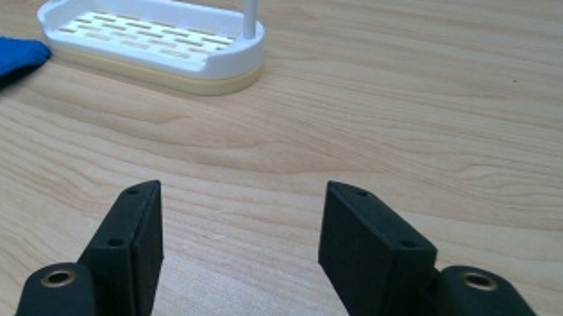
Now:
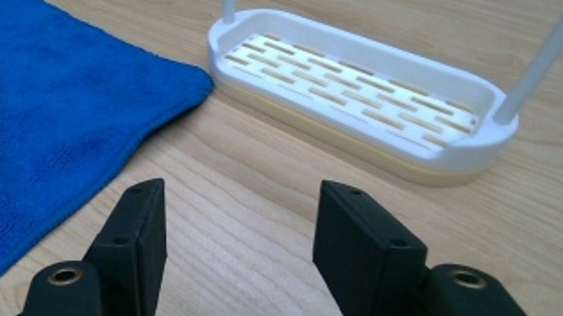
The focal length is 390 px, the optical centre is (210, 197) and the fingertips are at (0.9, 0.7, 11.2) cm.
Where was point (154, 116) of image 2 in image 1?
out of view
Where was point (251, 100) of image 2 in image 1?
[78, 58]
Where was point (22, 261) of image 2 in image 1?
out of view
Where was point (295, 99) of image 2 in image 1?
[106, 47]
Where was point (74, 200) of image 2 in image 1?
out of view
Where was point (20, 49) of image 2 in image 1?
out of view
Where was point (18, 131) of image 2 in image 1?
out of view
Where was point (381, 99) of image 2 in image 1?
[177, 41]
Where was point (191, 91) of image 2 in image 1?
[23, 55]
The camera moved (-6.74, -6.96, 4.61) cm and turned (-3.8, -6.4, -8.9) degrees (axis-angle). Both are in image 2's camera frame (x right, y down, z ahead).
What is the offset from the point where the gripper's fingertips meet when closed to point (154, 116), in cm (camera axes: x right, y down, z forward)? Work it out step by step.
Same point in image 1: out of view, so can't triangulate
Depth by eye ~ 20.5 cm
Right of the camera = (x - centre x) * depth / focal length = (154 - 210) * 20.5 / 390 = -2.9 cm
Down from the camera = (y - centre y) * depth / focal length = (116 - 197) * 20.5 / 390 = -4.3 cm
From the fingertips = (right, down, depth) - fingertips = (-2.9, -4.3, 20.5) - (0.9, 0.7, 11.2) = (-3.8, -5.0, 9.3) cm
Between the fingers? no
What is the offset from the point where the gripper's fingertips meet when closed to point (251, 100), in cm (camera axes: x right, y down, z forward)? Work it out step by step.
Same point in image 1: (78, 58)
Lens distortion: small
Corrected for the turn = (78, 58) rotated by (3.8, 6.4, 8.9) degrees = (147, 17)
Shift in x = 147 - 251 = -104 px
Pixels from centre = 147 - 210 = -63 px
Depth = (focal length * move right - pixels from centre * move ahead) / shift = (390 * (-6.74) - (-63) * 4.61) / (-104) = (-2628.6 - (-290.43)) / (-104) = -2338.17 / (-104) = 22.5 cm
Right of the camera = (x - centre x) * depth / focal length = (251 - 210) * 22.5 / 390 = 2.4 cm
Down from the camera = (y - centre y) * depth / focal length = (100 - 197) * 22.5 / 390 = -5.6 cm
From the fingertips = (right, down, depth) - fingertips = (2.4, -5.6, 22.5) - (0.9, 0.7, 11.2) = (1.5, -6.3, 11.3) cm
Between the fingers? no
